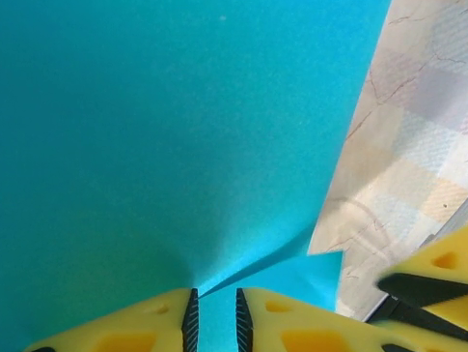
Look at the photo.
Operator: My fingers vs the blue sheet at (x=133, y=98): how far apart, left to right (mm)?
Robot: 12 millimeters left
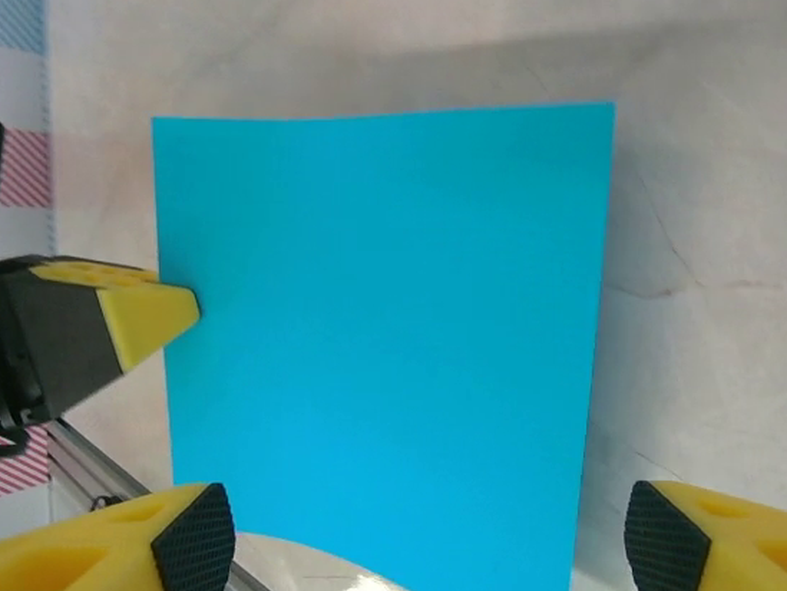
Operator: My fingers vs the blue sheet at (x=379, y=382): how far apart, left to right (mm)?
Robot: 18 millimeters left
